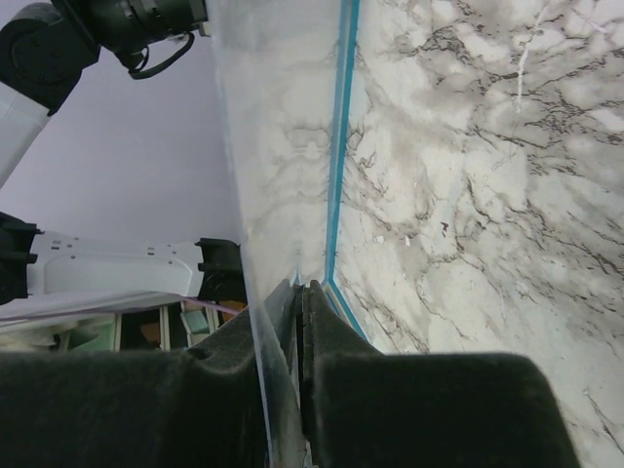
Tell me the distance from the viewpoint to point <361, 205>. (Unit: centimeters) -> 34.1cm.
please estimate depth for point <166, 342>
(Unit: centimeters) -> 269.5cm.
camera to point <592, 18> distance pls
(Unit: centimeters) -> 13.4cm.
